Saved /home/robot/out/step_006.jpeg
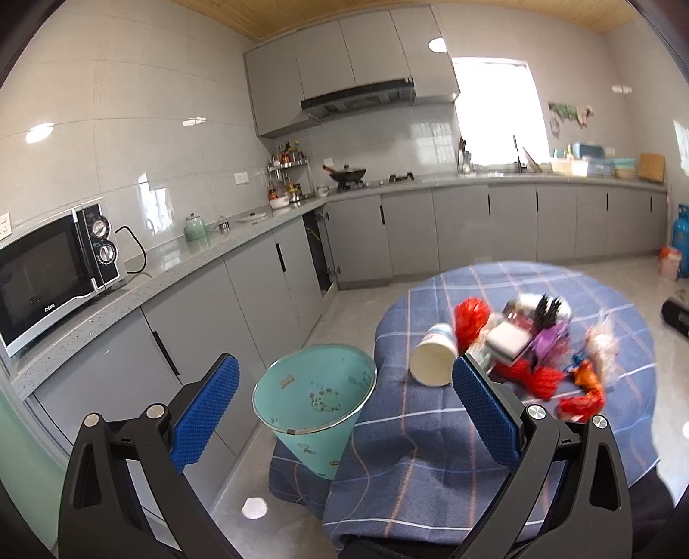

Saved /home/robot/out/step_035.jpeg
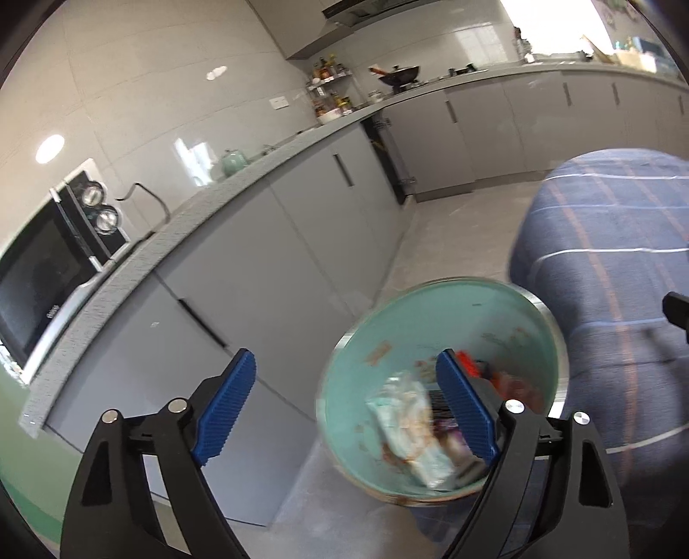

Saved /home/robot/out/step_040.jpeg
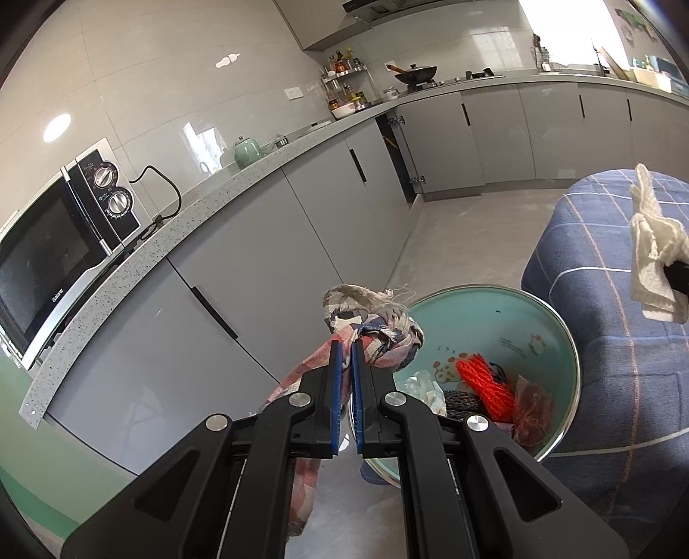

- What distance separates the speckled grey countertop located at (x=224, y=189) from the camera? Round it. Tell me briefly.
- I'd say 49 centimetres.
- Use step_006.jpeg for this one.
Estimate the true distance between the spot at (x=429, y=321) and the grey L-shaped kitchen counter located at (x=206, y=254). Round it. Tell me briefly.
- It's about 69 centimetres.
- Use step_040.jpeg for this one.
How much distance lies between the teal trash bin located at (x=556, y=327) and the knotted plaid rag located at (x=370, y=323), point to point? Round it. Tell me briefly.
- About 20 centimetres apart.
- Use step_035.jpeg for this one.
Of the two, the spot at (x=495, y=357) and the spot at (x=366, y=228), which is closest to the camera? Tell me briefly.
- The spot at (x=495, y=357) is closer.
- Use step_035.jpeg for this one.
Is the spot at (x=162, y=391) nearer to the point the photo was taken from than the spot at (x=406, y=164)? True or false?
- true
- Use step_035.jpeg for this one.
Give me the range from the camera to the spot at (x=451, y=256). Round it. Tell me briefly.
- Roughly 124 centimetres from the viewpoint.
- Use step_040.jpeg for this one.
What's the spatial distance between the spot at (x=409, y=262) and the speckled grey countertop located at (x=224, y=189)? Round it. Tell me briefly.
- Straight line: 107 centimetres.
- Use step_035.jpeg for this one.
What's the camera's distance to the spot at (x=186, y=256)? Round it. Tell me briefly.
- It's roughly 48 centimetres from the lens.
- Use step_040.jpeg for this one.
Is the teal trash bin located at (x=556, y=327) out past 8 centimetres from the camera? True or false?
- true
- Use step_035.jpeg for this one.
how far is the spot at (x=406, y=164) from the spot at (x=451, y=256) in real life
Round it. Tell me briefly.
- My estimate is 82 centimetres.
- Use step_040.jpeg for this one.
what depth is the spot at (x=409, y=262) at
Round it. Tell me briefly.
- It's roughly 137 centimetres from the lens.
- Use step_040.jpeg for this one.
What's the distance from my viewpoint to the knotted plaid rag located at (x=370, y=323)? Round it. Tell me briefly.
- 14 centimetres from the camera.
